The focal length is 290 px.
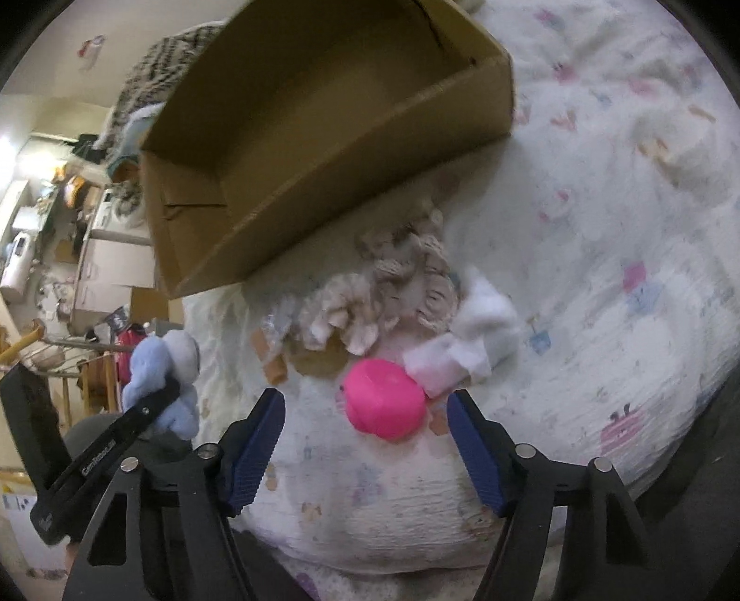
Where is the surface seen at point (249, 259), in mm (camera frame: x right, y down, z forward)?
(-95, -34, 214)

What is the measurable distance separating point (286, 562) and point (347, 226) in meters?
0.346

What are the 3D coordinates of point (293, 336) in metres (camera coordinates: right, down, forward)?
(-0.054, 0.025, 0.197)

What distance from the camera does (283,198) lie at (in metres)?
0.136

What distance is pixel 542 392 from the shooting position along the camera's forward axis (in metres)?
0.106

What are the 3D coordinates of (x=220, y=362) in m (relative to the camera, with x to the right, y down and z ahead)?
(-0.172, 0.069, 0.294)

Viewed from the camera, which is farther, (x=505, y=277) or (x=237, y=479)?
(x=505, y=277)

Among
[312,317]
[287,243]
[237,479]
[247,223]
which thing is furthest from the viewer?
[287,243]

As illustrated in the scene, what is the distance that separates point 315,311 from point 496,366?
4.56 inches

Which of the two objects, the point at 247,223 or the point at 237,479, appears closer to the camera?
the point at 237,479

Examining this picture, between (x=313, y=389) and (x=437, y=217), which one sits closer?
(x=437, y=217)

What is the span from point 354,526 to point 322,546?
0.044 m

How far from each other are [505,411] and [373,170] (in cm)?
14.1

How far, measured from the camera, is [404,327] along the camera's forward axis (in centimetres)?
15.7

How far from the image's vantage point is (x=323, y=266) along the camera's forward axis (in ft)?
0.714

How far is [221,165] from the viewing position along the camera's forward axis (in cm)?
28.3

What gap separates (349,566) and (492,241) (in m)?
0.237

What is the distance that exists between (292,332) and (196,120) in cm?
24.7

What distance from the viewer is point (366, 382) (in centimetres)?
13.6

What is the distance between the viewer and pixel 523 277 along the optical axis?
0.128m

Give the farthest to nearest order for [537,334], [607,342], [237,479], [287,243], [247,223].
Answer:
[287,243], [247,223], [537,334], [607,342], [237,479]

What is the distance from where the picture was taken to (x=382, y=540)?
0.124 meters

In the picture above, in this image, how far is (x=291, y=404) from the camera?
0.215m
